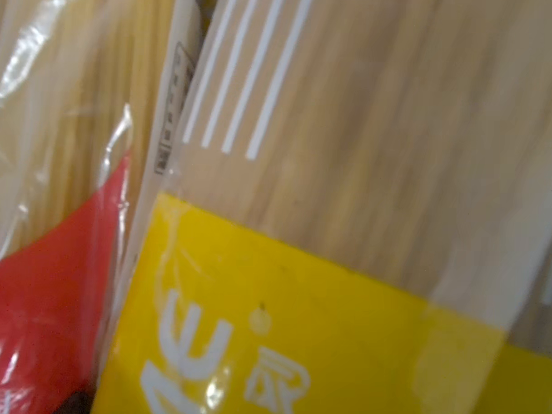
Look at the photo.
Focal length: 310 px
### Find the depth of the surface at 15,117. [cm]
Around 6.9 cm.

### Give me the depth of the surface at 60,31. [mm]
Around 69 mm.

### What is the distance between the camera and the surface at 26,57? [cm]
Around 7.0 cm.

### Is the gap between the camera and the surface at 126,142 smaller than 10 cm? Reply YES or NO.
YES.

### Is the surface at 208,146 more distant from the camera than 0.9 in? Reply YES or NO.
YES.

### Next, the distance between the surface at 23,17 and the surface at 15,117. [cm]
Around 2.3 cm.

